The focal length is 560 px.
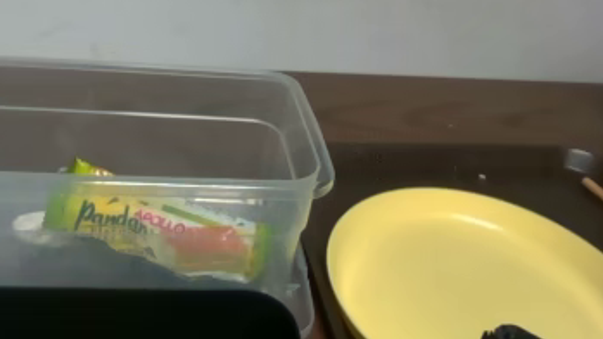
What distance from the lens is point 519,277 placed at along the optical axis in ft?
1.23

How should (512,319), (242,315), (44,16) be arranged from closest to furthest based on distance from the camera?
1. (242,315)
2. (512,319)
3. (44,16)

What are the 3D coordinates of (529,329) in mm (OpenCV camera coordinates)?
(128, 91, 340)

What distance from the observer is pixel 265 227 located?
0.26 metres

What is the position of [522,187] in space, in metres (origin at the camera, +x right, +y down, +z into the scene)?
(0.175, 0.014, 0.475)

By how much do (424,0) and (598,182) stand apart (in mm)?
247

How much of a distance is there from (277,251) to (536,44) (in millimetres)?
507

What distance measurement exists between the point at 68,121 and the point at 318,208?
0.18 meters

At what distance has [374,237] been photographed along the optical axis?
0.38 metres

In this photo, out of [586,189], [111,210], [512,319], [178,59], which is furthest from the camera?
[178,59]

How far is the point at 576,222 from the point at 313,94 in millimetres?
261

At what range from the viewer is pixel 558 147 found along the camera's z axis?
51.5cm

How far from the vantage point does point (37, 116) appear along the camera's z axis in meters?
0.34

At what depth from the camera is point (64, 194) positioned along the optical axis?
0.776 ft

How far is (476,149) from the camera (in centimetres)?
49.9

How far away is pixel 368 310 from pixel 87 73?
0.22 m

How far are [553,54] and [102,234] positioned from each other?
58.9 cm

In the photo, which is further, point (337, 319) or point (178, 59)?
point (178, 59)

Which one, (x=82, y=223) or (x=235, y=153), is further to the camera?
(x=235, y=153)

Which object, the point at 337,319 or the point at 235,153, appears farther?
the point at 235,153

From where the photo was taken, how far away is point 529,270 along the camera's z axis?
38.2cm

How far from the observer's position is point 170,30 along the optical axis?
1.856 feet

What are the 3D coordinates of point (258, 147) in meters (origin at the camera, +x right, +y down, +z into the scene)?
(-0.030, -0.014, 0.371)
